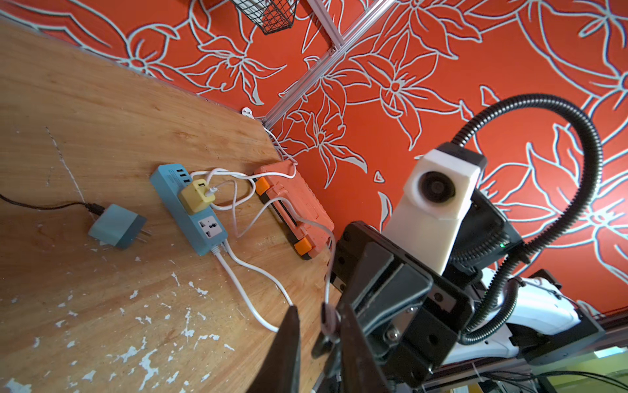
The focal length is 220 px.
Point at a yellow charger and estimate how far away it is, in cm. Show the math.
Position in the image: (195, 196)
Endpoints: (183, 205), (210, 187)
Size in pixels = √((210 − 183)² + (205 − 187)²) = 32 px
Real size ≈ 5.1 cm
Distance = focal length × real size / size in pixels = 220 × 5.1 / 32 = 35.1 cm
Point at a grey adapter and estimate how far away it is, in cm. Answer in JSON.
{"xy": [117, 226], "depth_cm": 28.3}
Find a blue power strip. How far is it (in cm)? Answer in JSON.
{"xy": [190, 217], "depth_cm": 36.9}
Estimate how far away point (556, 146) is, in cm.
55.6
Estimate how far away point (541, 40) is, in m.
0.575
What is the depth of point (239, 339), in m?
0.354
